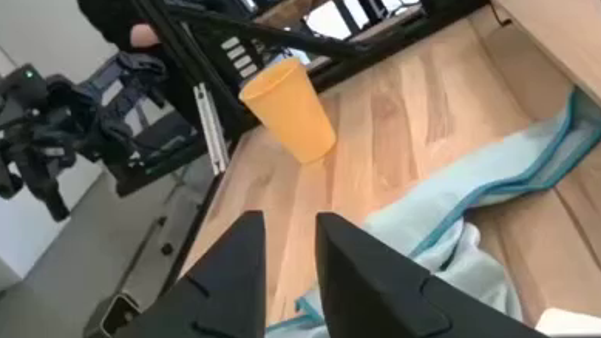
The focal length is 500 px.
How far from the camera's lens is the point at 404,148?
0.496 m

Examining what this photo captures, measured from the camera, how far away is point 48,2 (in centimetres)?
372.8

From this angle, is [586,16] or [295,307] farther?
[586,16]

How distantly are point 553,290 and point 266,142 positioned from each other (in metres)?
0.488

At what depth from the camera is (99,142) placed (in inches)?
33.33

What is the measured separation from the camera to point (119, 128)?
87.3cm

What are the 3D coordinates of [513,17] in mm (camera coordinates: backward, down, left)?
(-480, -142, -197)

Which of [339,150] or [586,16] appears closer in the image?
[586,16]

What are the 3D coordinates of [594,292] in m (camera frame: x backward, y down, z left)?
(-0.273, 0.063, -0.149)

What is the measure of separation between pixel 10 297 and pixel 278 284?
3.344m

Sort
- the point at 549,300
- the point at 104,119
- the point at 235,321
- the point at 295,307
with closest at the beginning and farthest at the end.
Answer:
the point at 235,321 < the point at 549,300 < the point at 295,307 < the point at 104,119

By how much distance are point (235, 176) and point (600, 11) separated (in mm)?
447

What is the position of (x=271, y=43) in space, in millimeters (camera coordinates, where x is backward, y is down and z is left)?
(-749, -189, 46)

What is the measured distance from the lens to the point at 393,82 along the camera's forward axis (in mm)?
643

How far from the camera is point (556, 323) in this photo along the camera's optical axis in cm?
26.8

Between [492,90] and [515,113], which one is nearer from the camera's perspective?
[515,113]

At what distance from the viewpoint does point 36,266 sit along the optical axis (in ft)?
11.028

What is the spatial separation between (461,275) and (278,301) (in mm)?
183

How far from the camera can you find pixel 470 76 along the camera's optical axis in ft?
1.771

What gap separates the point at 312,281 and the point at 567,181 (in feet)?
0.639

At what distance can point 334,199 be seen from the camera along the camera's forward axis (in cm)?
49.0

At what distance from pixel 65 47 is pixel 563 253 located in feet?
13.932

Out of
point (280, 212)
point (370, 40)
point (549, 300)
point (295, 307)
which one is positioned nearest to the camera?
point (549, 300)
